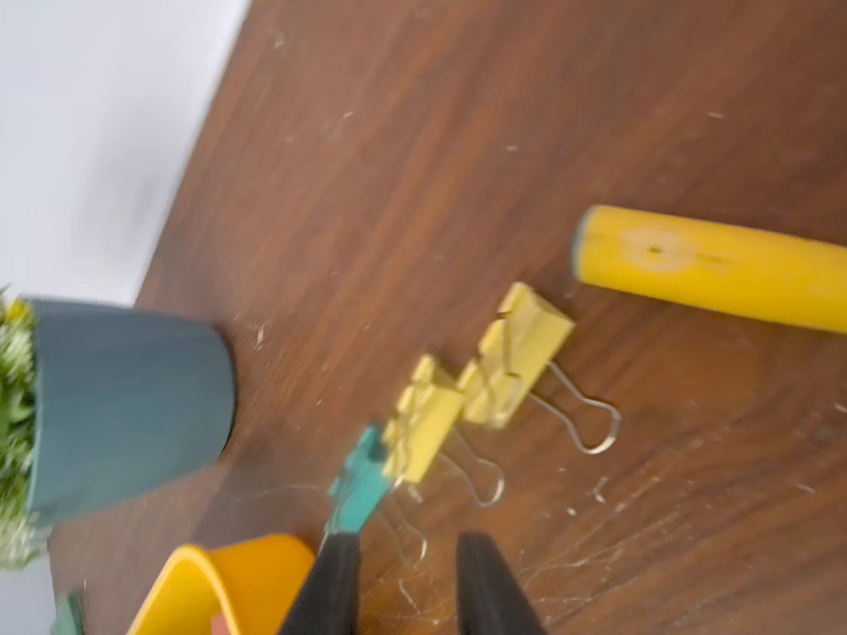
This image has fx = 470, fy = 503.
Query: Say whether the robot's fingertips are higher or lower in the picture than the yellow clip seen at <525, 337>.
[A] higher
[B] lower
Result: B
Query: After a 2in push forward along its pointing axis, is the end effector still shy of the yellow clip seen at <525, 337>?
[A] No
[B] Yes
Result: B
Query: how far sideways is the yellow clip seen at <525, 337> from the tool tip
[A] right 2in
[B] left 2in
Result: A
